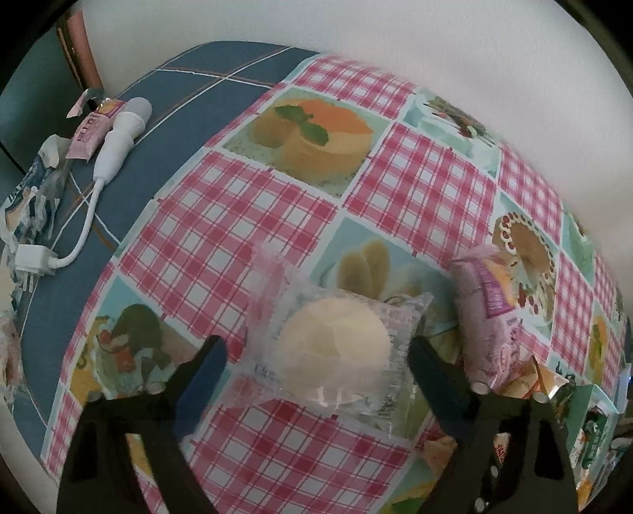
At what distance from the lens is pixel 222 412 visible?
116mm

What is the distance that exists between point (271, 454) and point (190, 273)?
0.12 m

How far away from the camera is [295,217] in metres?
0.16

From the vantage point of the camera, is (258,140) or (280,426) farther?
(258,140)

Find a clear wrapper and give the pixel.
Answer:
(332, 351)

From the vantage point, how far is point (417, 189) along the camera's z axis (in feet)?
0.58

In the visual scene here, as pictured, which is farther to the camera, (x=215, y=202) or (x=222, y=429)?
(x=215, y=202)

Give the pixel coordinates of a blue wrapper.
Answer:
(27, 198)

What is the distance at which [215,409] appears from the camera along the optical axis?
0.382 feet

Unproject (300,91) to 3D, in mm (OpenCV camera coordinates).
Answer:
(-16, -185, 200)

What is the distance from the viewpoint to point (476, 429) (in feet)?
0.17

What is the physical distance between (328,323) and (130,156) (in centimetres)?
24.1

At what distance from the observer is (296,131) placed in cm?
18.4

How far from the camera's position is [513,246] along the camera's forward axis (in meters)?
0.17

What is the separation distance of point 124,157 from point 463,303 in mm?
308

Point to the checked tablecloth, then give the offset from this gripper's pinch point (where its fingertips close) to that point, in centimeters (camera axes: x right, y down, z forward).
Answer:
[221,221], offset (-6.3, -6.8, 2.2)

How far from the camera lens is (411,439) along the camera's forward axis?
0.389 feet

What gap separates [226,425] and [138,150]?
0.25m

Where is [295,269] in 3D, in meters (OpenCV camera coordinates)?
(-0.012, -0.002, 0.147)

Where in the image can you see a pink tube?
(91, 130)

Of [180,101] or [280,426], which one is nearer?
[280,426]
